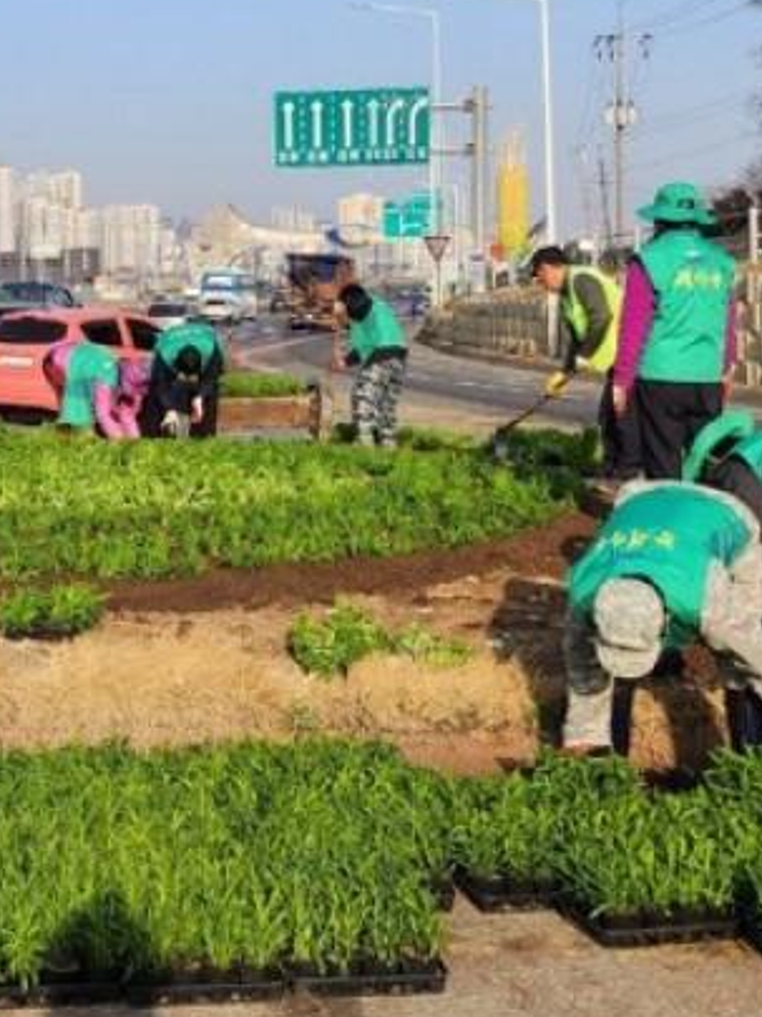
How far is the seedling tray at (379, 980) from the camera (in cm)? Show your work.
Edge pixels: (294, 987), (447, 974)
True size ≈ 38.0 cm
Size in pixels = √((447 − 294)² + (987 − 974)²) = 154 px
Focal length ≈ 2100 px
Distance = focal length × true size ÷ size in pixels = 2100 × 38.0 ÷ 154 = 518.2 cm
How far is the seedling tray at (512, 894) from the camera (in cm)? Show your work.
Edge pixels: (455, 890), (558, 901)
True size ≈ 28.8 cm
Size in pixels = √((558 − 455)² + (901 − 890)²) = 104 px
Distance = focal length × true size ÷ size in pixels = 2100 × 28.8 ÷ 104 = 581.5 cm
